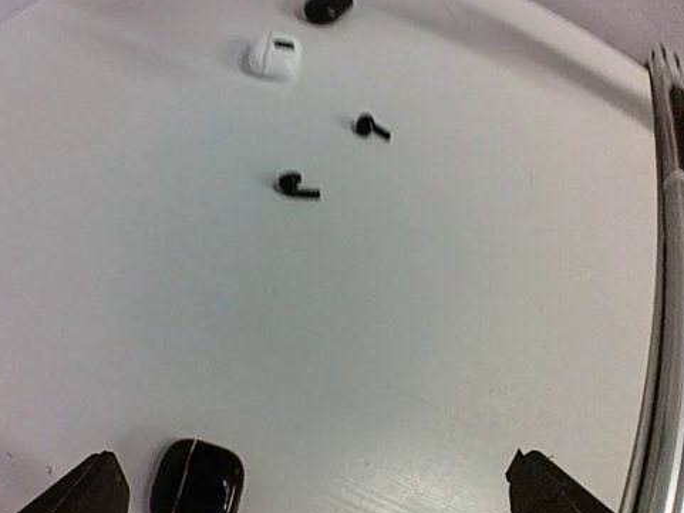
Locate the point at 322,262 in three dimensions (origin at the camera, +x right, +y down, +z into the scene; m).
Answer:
(-0.013, 0.004, 0.326)

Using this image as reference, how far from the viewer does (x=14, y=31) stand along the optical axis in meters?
0.394

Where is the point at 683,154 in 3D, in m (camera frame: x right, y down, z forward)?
(0.415, -0.119, 0.479)

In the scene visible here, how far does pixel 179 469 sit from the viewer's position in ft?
0.734

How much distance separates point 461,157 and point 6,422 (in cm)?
39.8

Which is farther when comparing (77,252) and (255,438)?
(77,252)

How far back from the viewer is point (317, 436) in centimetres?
26.6

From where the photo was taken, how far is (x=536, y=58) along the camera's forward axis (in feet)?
1.757

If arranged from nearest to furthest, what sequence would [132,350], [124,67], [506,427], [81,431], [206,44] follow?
[81,431] < [132,350] < [506,427] < [124,67] < [206,44]

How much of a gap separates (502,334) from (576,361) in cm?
6.6

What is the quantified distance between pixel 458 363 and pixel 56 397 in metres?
0.252

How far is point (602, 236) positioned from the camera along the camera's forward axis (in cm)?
39.8

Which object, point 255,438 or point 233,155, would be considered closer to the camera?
point 255,438

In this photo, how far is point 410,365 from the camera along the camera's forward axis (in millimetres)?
301

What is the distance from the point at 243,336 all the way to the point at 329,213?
0.366ft

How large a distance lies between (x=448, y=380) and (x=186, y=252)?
0.190m

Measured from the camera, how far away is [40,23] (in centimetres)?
40.8

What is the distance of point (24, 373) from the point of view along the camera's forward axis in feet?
0.801

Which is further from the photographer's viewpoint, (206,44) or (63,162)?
(206,44)

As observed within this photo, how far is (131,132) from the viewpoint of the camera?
35.2cm

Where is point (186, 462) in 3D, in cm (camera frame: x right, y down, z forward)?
(-7.9, 10.7, 22.6)

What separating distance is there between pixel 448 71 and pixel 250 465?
0.415 metres

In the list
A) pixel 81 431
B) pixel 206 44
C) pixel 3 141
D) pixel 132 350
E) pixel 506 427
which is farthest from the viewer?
pixel 206 44
